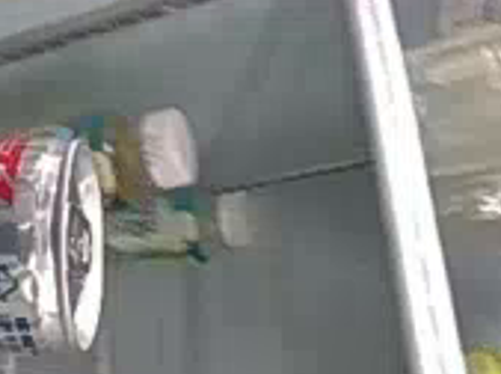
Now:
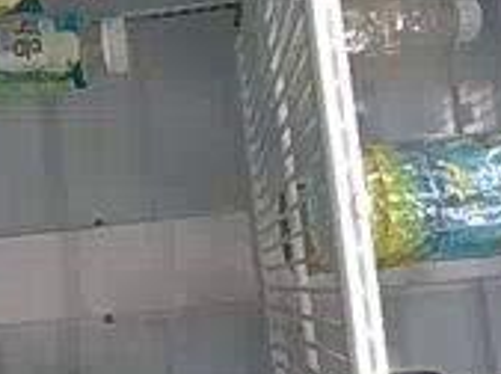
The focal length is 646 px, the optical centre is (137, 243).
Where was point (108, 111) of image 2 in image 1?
[247, 274]
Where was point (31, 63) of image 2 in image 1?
[146, 242]
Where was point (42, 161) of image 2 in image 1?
[181, 327]
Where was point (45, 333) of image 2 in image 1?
out of view
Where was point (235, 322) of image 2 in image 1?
out of view
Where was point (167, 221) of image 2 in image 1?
out of view
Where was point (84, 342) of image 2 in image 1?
out of view
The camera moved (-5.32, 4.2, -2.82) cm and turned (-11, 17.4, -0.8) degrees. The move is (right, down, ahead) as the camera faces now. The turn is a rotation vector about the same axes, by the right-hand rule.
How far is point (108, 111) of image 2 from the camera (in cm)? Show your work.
Same point in image 1: (247, 274)
Lens distortion: small
Without the rotation = (247, 274) rotated by (11, -17.4, 0.8) degrees = (49, 149)
Shift in x = 49 − 108 = -59 px
Pixels from centre = 49 − 137 = -88 px
Depth = (focal length × move right − pixels from centre × move ahead) / shift = (646 × (-5.32) − (-88) × (-2.82)) / (-59) = (-3436.72 − 248.16) / (-59) = -3684.88 / (-59) = 62.5 cm
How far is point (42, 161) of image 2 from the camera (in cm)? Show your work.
Same point in image 1: (181, 327)
Lens distortion: small
Without the rotation = (181, 327) rotated by (11, -17.4, 0.8) degrees = (-19, 201)
Shift in x = -19 − 42 = -61 px
Pixels from centre = -19 − 137 = -156 px
Depth = (focal length × move right − pixels from centre × move ahead) / shift = (646 × (-5.32) − (-156) × (-2.82)) / (-61) = (-3436.72 − 439.92) / (-61) = -3876.64 / (-61) = 63.6 cm
